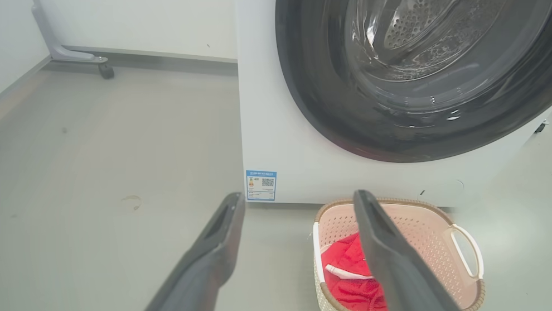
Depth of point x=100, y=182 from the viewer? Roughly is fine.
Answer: About 30 inches from the camera.
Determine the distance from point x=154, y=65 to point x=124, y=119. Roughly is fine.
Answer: Best guess: 15 inches.
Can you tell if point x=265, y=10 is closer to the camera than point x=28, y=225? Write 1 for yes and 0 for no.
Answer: 1
